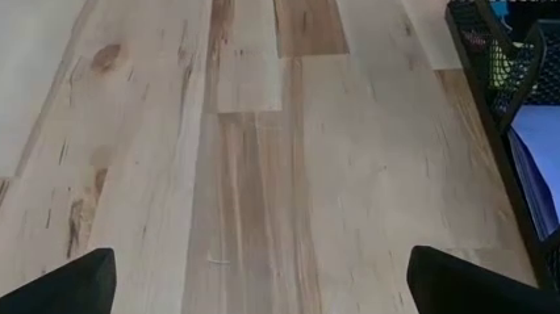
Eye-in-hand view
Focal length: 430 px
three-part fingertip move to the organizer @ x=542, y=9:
right 18.1 centimetres, up 7.0 centimetres, forward 18.6 centimetres
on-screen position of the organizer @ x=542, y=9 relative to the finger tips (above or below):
above
